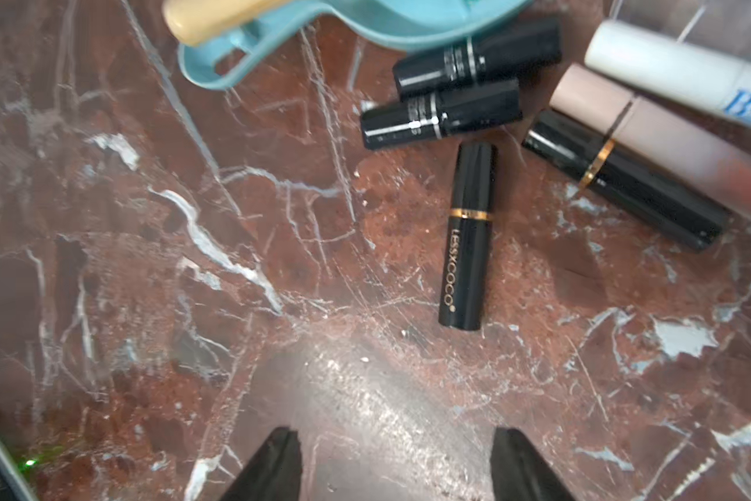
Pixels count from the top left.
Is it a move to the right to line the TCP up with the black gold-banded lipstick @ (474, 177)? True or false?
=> true
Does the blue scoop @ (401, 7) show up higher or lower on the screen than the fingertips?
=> higher
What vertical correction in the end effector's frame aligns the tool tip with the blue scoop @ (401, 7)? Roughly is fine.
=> up 9 centimeters
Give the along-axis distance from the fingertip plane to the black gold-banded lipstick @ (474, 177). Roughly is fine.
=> 10 centimeters
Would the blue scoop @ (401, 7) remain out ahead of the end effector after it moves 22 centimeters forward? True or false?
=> false
